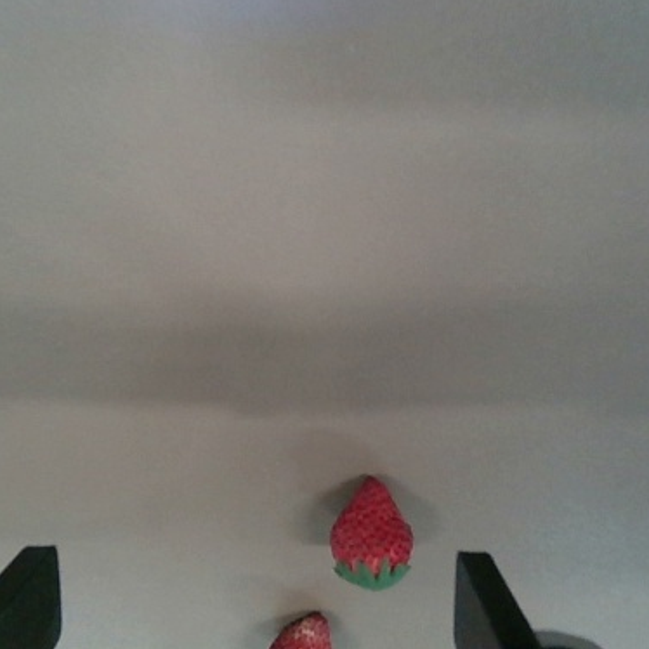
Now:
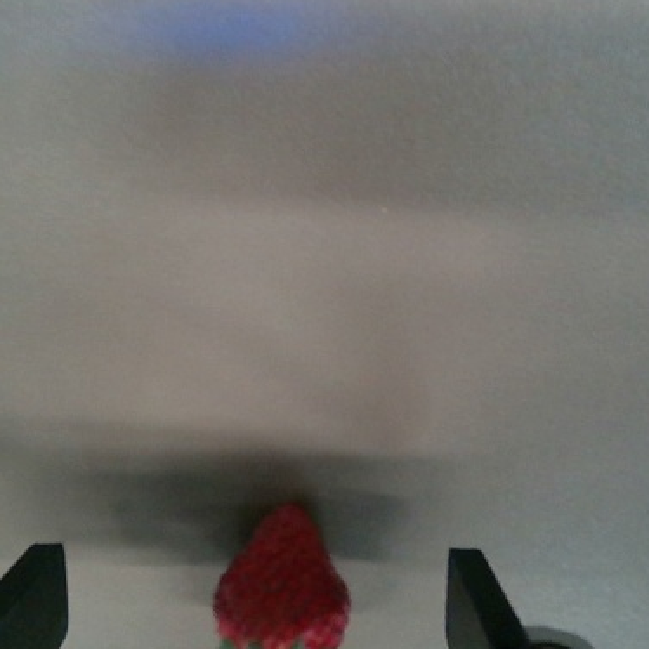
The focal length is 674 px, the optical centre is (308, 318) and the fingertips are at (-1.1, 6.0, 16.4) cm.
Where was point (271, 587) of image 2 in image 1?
[368, 528]
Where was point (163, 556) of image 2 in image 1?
[289, 513]
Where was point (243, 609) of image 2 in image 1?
[350, 542]
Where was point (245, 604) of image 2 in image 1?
[350, 540]
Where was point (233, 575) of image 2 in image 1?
[342, 523]
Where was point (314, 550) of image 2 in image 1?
[391, 506]
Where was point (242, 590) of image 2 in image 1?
[347, 533]
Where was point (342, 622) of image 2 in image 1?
[409, 548]
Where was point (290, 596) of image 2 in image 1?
[378, 534]
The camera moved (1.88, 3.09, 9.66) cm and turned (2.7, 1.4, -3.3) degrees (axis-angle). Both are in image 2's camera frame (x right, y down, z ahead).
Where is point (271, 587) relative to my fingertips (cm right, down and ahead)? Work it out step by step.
In image 1: (368, 528)
Lens distortion: small
Corrected for the turn = (368, 528) rotated by (-2.7, -1.4, 3.3) degrees = (339, 566)
Disparity in x = 339 - 271 = 68 px
Pixels from centre = 339 - 308 = 31 px
Depth = (focal length · move right - pixels from centre · move ahead) / disparity = (674 · 1.88 - 31 · 9.66) / 68 = (1267.12 - 299.46) / 68 = 967.66 / 68 = 14.2 cm
Right of the camera = (x - centre x) · depth / focal length = (271 - 308) · 14.2 / 674 = -0.8 cm
Down from the camera = (y - centre y) · depth / focal length = (587 - 318) · 14.2 / 674 = 5.7 cm
From the fingertips = (right, down, depth) - fingertips = (-0.8, 5.7, 14.2) - (-1.1, 6.0, 16.4) = (0.3, -0.3, -2.2) cm
Is that point where the fingertips would close? yes
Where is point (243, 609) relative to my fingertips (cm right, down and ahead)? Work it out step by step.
In image 1: (350, 542)
Lens distortion: small
Corrected for the turn = (350, 542) rotated by (-2.7, -1.4, 3.3) degrees = (320, 579)
Disparity in x = 320 - 243 = 77 px
Pixels from centre = 320 - 308 = 12 px
Depth = (focal length · move right - pixels from centre · move ahead) / disparity = (674 · 1.88 - 12 · 9.66) / 77 = (1267.12 - 115.92) / 77 = 1151.2 / 77 = 15.0 cm
Right of the camera = (x - centre x) · depth / focal length = (243 - 308) · 15.0 / 674 = -1.4 cm
Down from the camera = (y - centre y) · depth / focal length = (609 - 318) · 15.0 / 674 = 6.5 cm
From the fingertips = (right, down, depth) - fingertips = (-1.4, 6.5, 15.0) - (-1.1, 6.0, 16.4) = (-0.3, 0.5, -1.4) cm
Is that point where the fingertips would close? yes
